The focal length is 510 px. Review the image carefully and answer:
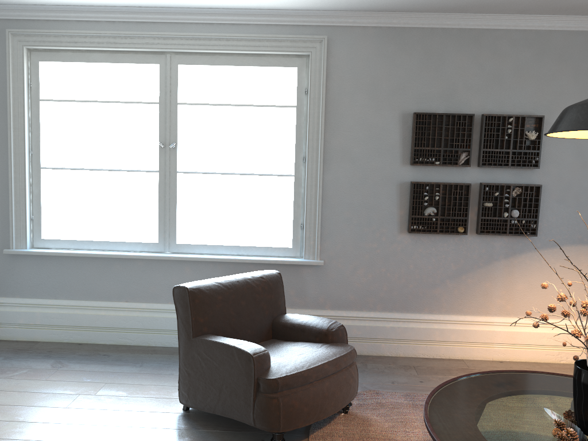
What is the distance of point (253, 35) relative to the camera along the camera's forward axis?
13.2 ft

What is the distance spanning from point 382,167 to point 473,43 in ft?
3.91

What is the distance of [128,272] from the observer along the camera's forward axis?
4262 millimetres

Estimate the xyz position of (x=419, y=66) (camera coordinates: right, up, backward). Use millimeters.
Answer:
(992, 1193, -4027)

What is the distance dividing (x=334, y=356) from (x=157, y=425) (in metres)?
1.11

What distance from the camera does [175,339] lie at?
4253mm

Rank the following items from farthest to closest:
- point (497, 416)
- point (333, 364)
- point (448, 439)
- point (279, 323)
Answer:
point (279, 323) → point (333, 364) → point (497, 416) → point (448, 439)

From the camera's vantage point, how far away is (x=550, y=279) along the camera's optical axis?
414 centimetres

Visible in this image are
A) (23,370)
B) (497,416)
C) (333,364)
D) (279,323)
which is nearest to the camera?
(497,416)

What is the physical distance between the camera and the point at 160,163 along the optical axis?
4.21 m

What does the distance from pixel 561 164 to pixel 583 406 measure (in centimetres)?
257

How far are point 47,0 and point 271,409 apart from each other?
11.3ft

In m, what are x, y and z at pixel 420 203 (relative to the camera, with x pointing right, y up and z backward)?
(1.01, 0.11, -4.07)

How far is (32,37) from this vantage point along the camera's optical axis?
4.10 m

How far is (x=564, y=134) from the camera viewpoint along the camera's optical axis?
2.13 metres

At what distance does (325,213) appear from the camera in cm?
416

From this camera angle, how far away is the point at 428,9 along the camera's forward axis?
384 cm

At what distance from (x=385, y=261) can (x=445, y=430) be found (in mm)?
2216

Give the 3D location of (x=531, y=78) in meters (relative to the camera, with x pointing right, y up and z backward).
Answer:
(1.87, 1.09, -4.00)

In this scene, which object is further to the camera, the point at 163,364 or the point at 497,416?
the point at 163,364

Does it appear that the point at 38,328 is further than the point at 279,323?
Yes

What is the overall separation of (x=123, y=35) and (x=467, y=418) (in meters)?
3.65

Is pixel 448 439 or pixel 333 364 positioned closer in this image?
pixel 448 439
